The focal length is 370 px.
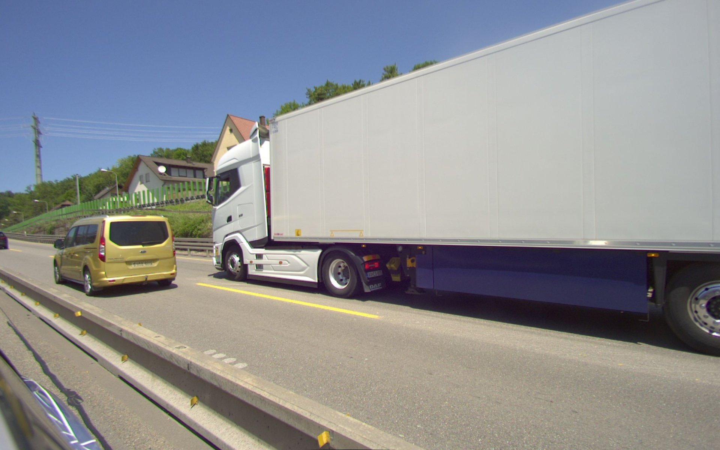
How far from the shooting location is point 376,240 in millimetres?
6823

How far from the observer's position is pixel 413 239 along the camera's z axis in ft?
20.8

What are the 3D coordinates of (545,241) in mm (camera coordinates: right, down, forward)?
(2548, 227, 4984)

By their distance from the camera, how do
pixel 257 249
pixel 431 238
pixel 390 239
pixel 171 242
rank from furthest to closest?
1. pixel 257 249
2. pixel 171 242
3. pixel 390 239
4. pixel 431 238

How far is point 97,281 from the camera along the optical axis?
25.6ft

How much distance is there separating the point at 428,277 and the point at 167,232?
18.1 feet

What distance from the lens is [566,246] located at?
5080 millimetres

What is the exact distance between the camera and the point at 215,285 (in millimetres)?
9531

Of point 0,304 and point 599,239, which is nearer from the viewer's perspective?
point 599,239

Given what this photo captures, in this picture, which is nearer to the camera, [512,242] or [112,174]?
[512,242]

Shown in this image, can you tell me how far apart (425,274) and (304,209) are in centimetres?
345

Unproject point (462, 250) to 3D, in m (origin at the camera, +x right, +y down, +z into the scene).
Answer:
(2.34, 0.56, 8.11)

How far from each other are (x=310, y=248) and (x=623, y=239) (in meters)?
6.18

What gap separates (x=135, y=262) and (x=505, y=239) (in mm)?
6555

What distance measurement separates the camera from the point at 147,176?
57618 mm

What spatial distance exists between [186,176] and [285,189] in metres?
55.5

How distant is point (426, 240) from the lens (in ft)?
20.2

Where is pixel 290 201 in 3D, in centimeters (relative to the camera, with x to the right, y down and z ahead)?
(-145, -49, 852)

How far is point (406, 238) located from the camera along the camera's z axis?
6568 millimetres

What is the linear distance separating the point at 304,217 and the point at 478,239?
4.63m

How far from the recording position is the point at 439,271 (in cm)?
652

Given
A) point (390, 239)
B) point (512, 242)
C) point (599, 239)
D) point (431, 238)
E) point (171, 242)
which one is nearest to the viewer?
point (599, 239)

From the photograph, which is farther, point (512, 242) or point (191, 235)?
point (191, 235)
